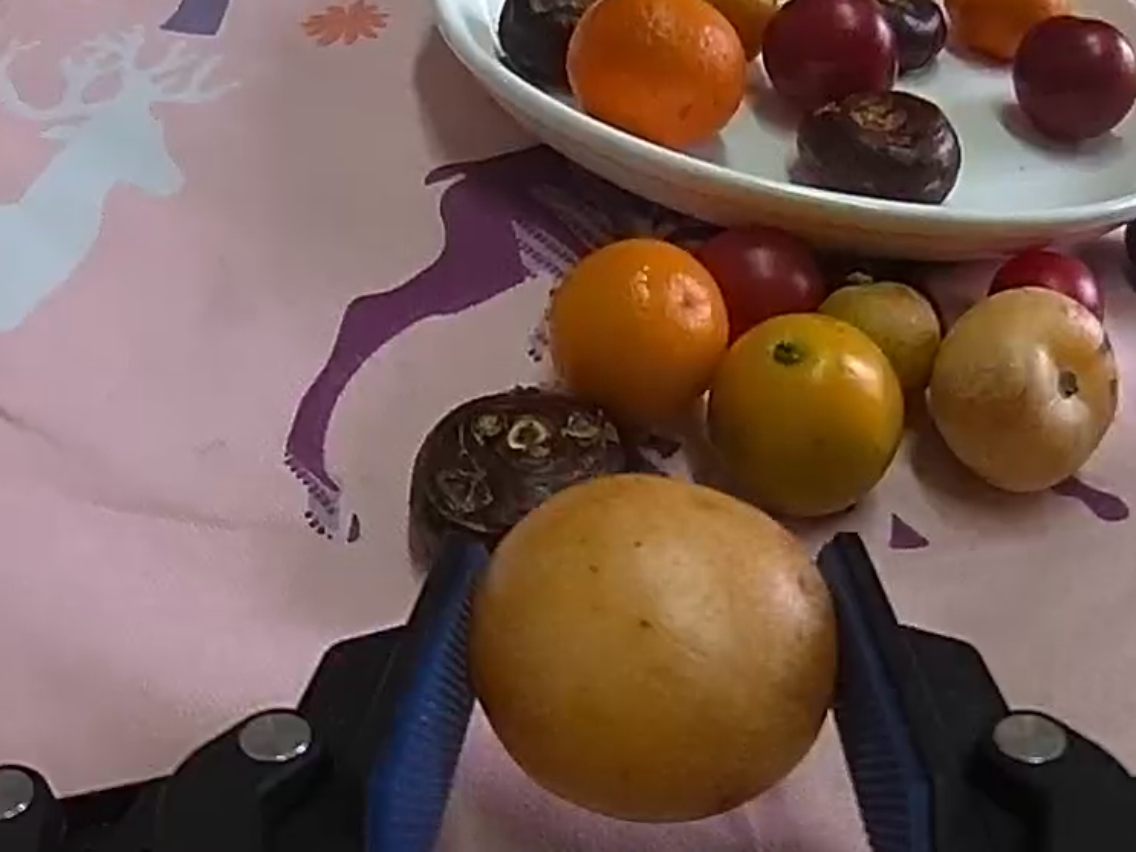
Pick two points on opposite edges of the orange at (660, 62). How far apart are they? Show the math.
Real span: about 4.5 cm
Endpoints: (579, 24), (740, 100)
Span in the image = sqrt((740 - 579)^2 + (100 - 24)^2) = 178 px
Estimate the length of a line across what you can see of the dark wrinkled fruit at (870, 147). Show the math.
Real span: about 4.1 cm
Endpoints: (798, 147), (959, 147)
Span in the image = 959 - 798 = 161 px
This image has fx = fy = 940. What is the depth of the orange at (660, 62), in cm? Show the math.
Depth = focal length * real span / span in the image = 940 * 4.5 / 178 = 23.8 cm
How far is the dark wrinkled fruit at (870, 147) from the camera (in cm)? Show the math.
Depth = focal length * real span / span in the image = 940 * 4.1 / 161 = 23.9 cm
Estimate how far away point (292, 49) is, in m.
0.29
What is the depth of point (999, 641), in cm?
16.0
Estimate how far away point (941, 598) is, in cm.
16.7
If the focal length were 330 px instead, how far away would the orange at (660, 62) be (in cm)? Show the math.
Depth = focal length * real span / span in the image = 330 * 4.5 / 178 = 8.3 cm
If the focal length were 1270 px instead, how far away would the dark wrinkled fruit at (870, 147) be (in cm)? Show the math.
Depth = focal length * real span / span in the image = 1270 * 4.1 / 161 = 32.3 cm
